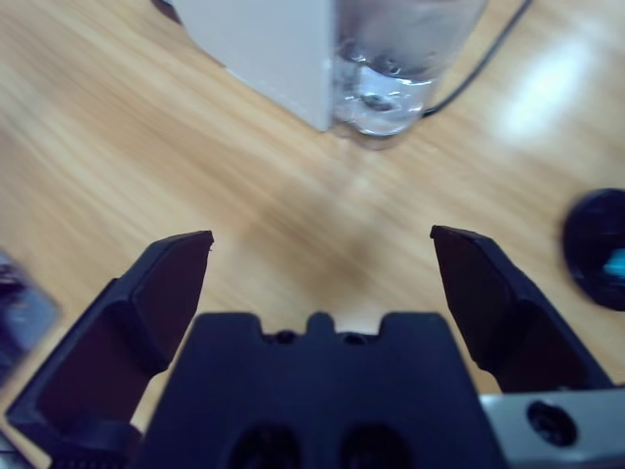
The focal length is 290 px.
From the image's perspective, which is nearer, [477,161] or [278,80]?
[278,80]

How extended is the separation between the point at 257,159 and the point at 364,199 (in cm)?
10.9

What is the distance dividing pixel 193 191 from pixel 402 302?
215 millimetres

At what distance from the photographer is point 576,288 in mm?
249

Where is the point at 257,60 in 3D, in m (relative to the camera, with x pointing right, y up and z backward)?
(-0.052, 0.156, -0.240)

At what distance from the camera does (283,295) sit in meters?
0.252

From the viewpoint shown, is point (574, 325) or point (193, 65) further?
point (193, 65)

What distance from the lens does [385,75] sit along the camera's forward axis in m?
0.186

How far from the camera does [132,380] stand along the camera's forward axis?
7.8cm

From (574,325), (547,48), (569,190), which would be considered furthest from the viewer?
(547,48)

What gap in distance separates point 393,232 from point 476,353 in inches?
7.08

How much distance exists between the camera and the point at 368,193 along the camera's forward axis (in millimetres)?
268

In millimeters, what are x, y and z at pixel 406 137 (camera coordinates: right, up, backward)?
(81, 104, -273)

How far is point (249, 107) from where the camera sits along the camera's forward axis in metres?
0.286

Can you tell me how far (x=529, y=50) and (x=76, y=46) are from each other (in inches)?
18.97

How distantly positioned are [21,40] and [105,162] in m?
0.214

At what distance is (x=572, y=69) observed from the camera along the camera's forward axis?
0.284m

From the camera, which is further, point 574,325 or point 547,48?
point 547,48

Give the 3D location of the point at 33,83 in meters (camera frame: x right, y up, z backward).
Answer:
(-0.310, 0.178, -0.299)

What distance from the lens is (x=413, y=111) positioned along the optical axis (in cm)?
22.8

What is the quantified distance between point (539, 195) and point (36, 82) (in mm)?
525

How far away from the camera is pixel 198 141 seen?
11.06 inches

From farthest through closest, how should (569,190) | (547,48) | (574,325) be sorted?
(547,48)
(569,190)
(574,325)
